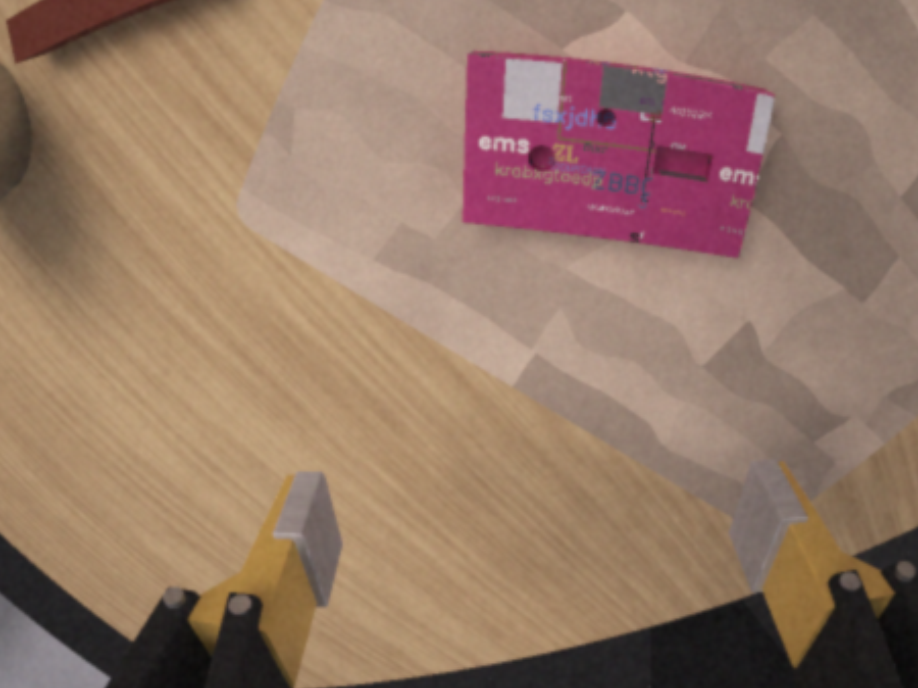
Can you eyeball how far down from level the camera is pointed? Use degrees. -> 54
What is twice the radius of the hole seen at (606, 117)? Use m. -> 0.005
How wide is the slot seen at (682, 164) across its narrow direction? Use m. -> 0.009
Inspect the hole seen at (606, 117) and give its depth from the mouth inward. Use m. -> 0.007
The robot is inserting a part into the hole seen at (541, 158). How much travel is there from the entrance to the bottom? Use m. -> 0.005
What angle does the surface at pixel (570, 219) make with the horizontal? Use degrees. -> 0
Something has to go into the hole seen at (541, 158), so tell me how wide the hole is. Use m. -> 0.008
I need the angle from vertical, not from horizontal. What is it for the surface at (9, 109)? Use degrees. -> 11
